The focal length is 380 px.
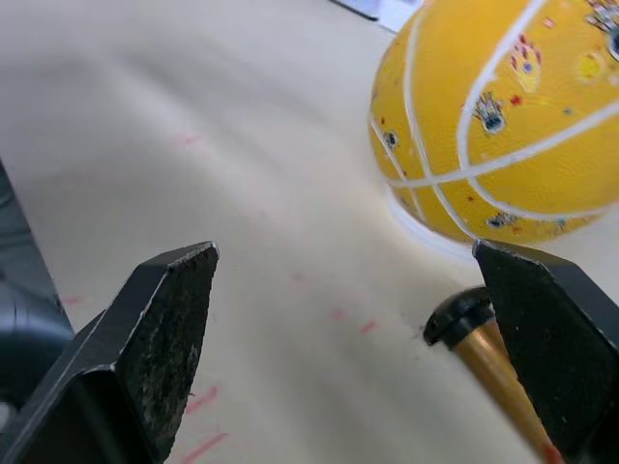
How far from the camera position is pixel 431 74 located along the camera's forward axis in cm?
17.9

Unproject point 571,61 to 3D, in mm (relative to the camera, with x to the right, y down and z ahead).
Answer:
(112, -71, 154)

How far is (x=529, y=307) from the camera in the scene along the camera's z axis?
0.08 metres

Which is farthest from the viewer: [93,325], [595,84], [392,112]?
[392,112]

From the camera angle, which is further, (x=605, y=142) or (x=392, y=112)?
(x=392, y=112)

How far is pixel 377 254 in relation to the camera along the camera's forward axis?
0.817 feet

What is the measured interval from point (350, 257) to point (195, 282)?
168 millimetres

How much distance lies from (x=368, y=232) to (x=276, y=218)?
6.4 centimetres

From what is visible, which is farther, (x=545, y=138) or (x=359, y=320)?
(x=359, y=320)

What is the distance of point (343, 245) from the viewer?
25.2cm

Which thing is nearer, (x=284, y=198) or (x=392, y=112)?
(x=392, y=112)

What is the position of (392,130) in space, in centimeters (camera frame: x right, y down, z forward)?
(4.9, -5.7, 21.1)

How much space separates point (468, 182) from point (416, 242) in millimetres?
79

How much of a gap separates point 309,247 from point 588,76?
0.17 m

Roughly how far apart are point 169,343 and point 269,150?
0.26m

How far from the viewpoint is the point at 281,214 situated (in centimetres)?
26.5

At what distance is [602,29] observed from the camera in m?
0.15

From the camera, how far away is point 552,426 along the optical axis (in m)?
0.07

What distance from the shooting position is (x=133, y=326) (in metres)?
0.06

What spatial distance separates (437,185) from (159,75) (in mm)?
322

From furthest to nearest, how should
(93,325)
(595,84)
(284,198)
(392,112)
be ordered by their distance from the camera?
1. (284,198)
2. (392,112)
3. (595,84)
4. (93,325)

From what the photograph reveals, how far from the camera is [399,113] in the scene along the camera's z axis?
0.20m

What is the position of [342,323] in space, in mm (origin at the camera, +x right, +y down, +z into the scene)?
(21, 51, 210)
